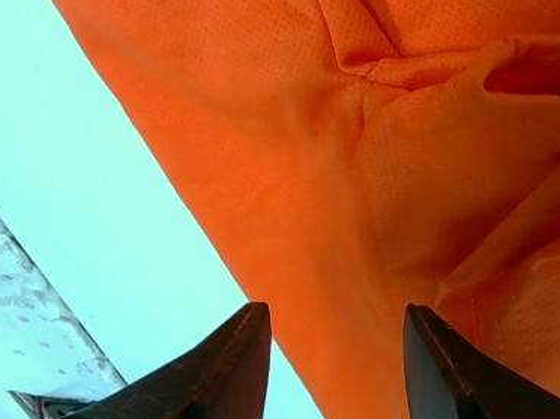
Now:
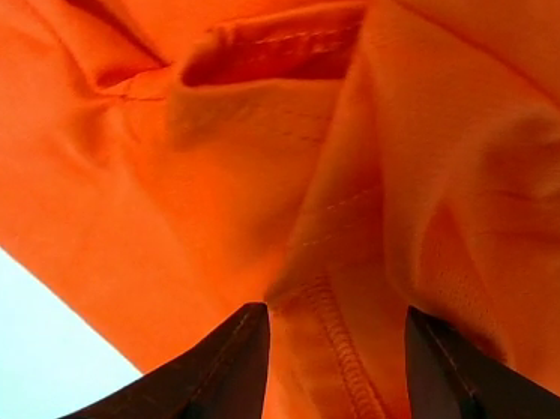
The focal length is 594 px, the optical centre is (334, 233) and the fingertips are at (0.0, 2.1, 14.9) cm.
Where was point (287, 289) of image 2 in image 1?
[459, 282]
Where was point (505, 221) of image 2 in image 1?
out of view
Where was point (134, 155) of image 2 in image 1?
[350, 132]
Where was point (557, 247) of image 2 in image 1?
out of view
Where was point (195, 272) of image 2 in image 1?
[365, 250]
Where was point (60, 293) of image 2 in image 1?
[217, 243]
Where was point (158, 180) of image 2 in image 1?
[366, 160]
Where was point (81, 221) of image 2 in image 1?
[265, 181]
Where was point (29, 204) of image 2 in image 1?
[220, 156]
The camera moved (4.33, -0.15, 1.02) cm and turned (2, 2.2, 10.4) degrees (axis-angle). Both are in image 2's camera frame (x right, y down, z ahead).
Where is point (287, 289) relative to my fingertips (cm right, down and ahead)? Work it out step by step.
Same point in image 1: (459, 282)
Lens distortion: small
With the camera's turn undone = (459, 282) rotated by (-2, -2.2, -10.4) degrees = (444, 281)
Disparity in x = 444 - 287 = 157 px
Pixels from centre = 444 - 334 = 110 px
Depth = (focal length × move right - pixels from centre × move ahead) / disparity = (594 × 4.33 - 110 × 1.02) / 157 = (2572.02 - 112.2) / 157 = 2459.82 / 157 = 15.7 cm
Right of the camera = (x - centre x) × depth / focal length = (287 - 334) × 15.7 / 594 = -1.2 cm
Down from the camera = (y - centre y) × depth / focal length = (289 - 233) × 15.7 / 594 = 1.5 cm
From the fingertips = (right, down, depth) - fingertips = (-1.2, 1.5, 15.7) - (0.0, 2.1, 14.9) = (-1.2, -0.6, 0.8) cm
Is that point where the fingertips would close? maybe
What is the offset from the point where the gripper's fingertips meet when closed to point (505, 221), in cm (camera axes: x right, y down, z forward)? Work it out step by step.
Same point in image 1: out of view, so can't triangulate
Depth ≈ 13.3 cm
Right of the camera = (x - centre x) × depth / focal length = (505 - 334) × 13.3 / 594 = 3.8 cm
Down from the camera = (y - centre y) × depth / focal length = (221 - 233) × 13.3 / 594 = -0.3 cm
From the fingertips = (right, down, depth) - fingertips = (3.8, -0.3, 13.3) - (0.0, 2.1, 14.9) = (3.8, -2.4, -1.6) cm
Is that point where the fingertips would close? no
